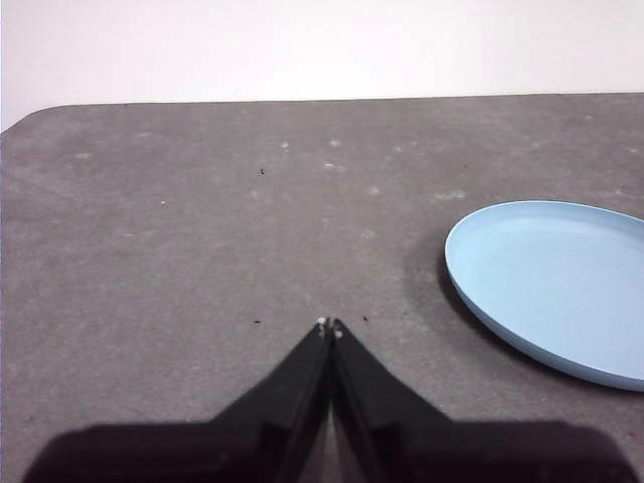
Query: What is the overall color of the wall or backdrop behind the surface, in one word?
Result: White
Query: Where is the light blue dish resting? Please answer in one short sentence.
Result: The light blue dish is on the dark speckled surface, toward the right side.
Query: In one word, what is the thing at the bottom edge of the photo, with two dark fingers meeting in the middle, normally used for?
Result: Gripping
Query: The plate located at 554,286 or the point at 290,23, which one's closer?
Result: Going with the plate located at 554,286.
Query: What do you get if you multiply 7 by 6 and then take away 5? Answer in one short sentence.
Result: Multiplying 7 by 6 and taking away 5 gives 37.
